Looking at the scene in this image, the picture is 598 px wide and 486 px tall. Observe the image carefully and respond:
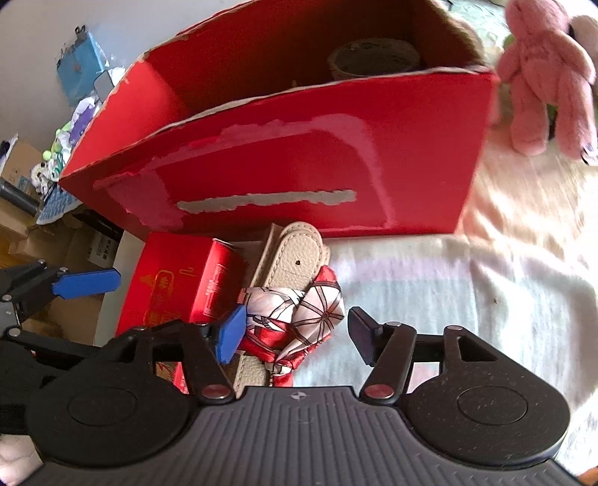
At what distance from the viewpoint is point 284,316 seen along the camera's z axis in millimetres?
128

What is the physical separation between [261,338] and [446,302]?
0.11 metres

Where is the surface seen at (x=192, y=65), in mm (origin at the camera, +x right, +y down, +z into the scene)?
(-111, -179, 226)

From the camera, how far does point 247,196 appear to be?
14.7 cm

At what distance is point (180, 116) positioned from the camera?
273 millimetres

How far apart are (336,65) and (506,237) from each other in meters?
0.18

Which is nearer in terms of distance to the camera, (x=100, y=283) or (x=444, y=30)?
(x=444, y=30)

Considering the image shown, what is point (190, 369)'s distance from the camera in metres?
0.06

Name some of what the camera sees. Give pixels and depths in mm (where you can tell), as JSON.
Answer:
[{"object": "red-and-white scarf bow", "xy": [295, 295], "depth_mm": 132}, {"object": "gift box", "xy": [176, 276]}, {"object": "big box", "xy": [299, 164], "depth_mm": 118}, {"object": "pale cloth", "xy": [468, 291], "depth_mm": 143}]

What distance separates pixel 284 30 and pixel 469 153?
7.77 inches

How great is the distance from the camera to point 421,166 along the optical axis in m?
0.11

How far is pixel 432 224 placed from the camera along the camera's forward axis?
15.4 cm

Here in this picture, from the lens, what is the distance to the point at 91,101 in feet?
1.58

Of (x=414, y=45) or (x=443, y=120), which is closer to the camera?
(x=443, y=120)

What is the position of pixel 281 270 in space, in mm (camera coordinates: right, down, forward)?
(-10, 15, 139)

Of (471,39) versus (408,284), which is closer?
(471,39)

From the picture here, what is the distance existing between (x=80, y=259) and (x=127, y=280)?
94.2 cm

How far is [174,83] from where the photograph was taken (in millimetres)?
245
